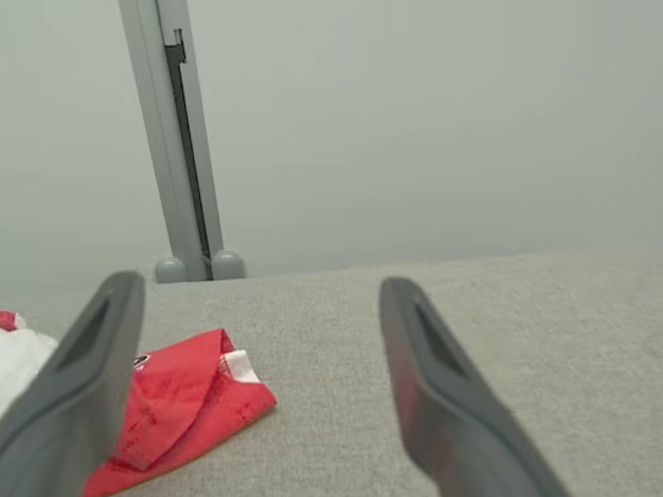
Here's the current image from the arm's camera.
Looking at this photo, what's the depth of the point at (260, 153)? (in centimetres)
Answer:
About 66.2 cm.
Looking at this photo, what's the depth of the point at (165, 137)? (in centimetres)
Answer:
About 64.7 cm.
Looking at this photo, what's the depth of the point at (550, 78)? (in centimetres)
Answer:
About 63.9 cm.
